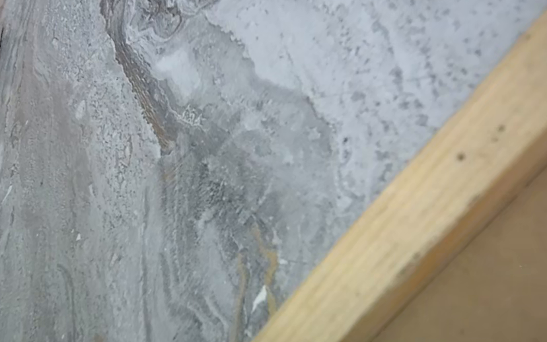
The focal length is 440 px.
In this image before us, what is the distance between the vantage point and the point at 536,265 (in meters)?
0.075

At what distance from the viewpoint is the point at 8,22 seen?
1.199ft

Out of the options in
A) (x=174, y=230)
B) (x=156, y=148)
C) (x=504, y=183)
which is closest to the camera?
(x=504, y=183)

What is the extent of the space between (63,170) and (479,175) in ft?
0.673

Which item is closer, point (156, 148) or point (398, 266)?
point (398, 266)

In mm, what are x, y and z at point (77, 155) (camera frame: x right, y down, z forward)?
(-102, -7, 216)

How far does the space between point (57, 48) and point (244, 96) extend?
0.607 feet

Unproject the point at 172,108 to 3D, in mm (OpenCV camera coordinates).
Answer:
(-42, -23, 175)

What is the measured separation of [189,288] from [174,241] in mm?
19

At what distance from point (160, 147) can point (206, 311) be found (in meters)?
0.068

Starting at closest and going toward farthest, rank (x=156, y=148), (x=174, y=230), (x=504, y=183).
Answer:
(x=504, y=183) < (x=174, y=230) < (x=156, y=148)

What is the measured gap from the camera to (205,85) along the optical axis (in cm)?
16.7

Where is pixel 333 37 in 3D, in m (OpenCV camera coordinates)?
(0.016, -0.036, 0.135)

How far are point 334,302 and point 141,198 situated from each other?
10.5cm

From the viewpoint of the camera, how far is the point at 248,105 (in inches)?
5.86

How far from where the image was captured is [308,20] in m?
0.143

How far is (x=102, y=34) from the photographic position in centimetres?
23.7

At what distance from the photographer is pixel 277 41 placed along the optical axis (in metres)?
0.149

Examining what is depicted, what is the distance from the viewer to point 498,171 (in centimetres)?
7.7

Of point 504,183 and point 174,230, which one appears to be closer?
point 504,183

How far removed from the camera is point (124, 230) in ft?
0.564
